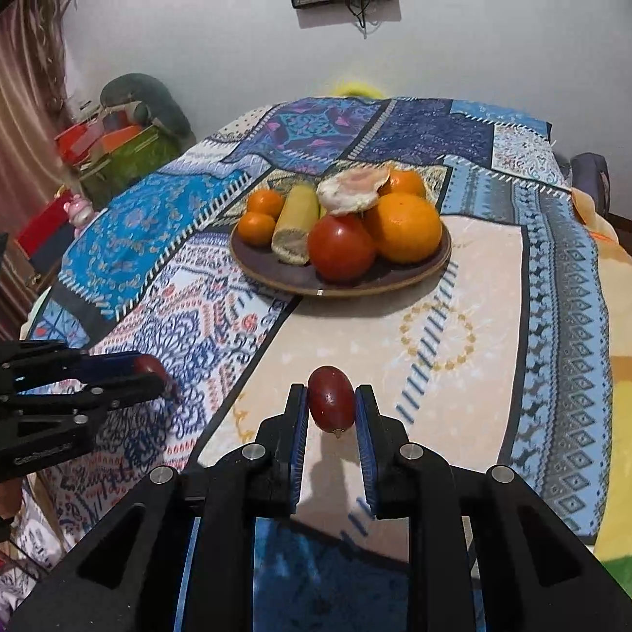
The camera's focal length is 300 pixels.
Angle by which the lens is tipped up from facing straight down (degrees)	40
